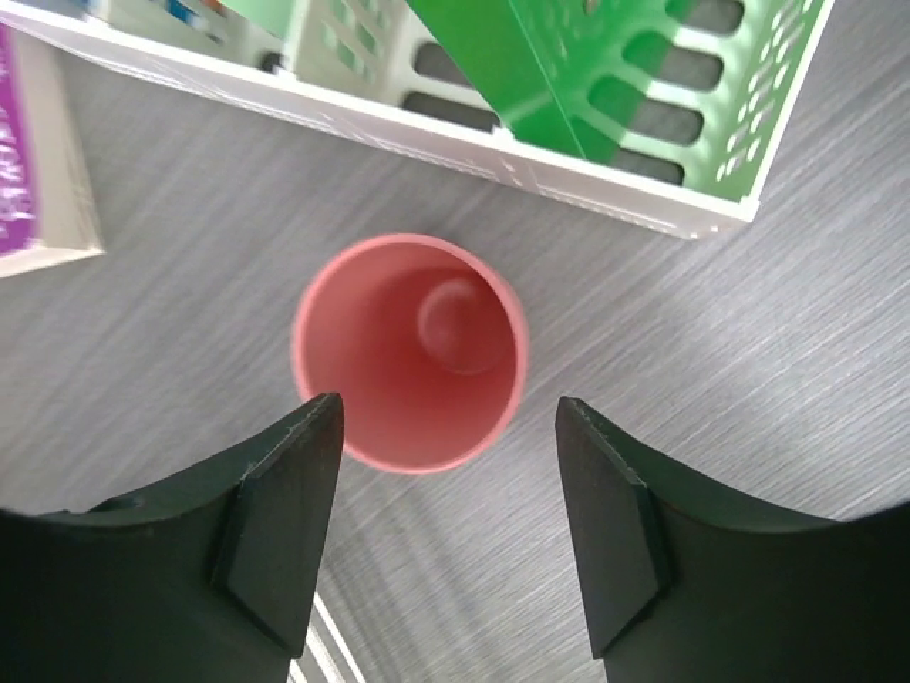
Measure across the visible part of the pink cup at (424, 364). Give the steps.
True span ≈ 7.8 cm
Edge pixels: (336, 256), (490, 444)
Span in the image = √((490 - 336)² + (444 - 256)²) = 243 px
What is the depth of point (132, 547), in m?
0.052
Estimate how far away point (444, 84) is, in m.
0.265
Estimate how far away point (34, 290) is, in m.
0.333
